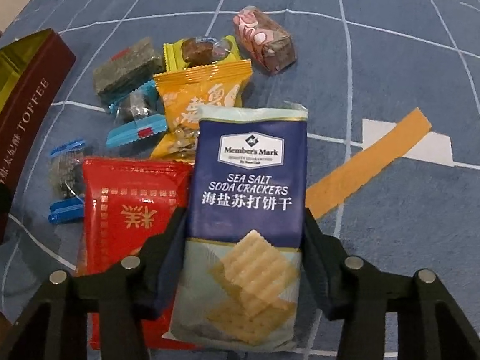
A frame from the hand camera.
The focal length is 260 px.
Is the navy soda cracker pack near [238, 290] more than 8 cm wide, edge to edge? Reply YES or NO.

NO

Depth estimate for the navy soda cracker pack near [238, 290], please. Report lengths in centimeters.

Around 9.1 cm.

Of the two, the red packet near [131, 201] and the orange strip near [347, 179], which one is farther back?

The orange strip is farther.

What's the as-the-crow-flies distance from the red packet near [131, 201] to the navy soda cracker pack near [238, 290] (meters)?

I'd say 0.068 m.

